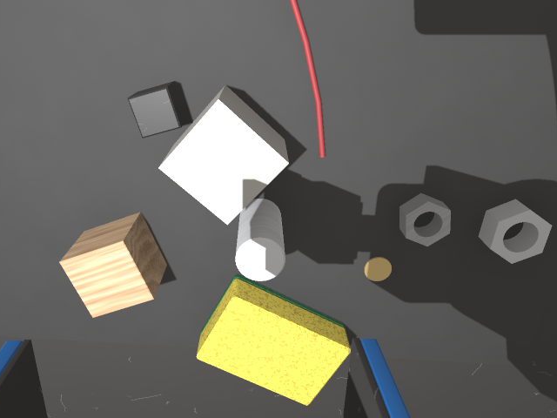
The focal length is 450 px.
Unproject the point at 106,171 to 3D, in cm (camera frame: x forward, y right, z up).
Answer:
(33.5, -13.0, 2.8)

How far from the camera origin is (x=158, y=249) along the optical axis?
36.1cm

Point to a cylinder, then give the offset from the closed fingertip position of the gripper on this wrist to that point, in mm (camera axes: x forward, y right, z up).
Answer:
(260,241), offset (180, 8, 20)

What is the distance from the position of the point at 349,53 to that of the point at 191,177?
0.135m

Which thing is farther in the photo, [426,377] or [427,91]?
[426,377]

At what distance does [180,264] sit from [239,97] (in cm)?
14.4

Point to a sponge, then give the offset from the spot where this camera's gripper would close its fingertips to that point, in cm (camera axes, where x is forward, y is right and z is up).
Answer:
[272, 340], offset (25.1, 1.5, -6.3)

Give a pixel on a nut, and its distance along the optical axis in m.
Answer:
[430,229], 0.355 m

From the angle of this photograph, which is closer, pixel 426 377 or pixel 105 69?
pixel 105 69

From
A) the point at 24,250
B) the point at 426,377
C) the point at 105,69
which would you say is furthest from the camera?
the point at 426,377

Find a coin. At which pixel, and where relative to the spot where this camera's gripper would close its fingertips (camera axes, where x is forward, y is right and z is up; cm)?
(378,268), offset (26.7, 10.0, -0.8)

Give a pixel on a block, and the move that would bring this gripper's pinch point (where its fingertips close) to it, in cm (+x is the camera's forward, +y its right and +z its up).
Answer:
(226, 156), offset (16.8, -1.2, 7.2)

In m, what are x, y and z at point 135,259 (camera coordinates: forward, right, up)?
(0.313, -0.101, -0.035)

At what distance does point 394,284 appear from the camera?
1.256 ft

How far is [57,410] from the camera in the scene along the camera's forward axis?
43.0cm

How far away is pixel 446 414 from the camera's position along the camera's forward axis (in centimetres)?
44.3

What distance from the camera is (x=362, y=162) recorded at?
34.0cm

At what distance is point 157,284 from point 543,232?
0.285 metres

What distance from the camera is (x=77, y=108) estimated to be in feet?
1.036

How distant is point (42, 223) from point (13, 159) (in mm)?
54

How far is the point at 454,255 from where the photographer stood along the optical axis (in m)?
0.374

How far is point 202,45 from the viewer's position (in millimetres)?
303
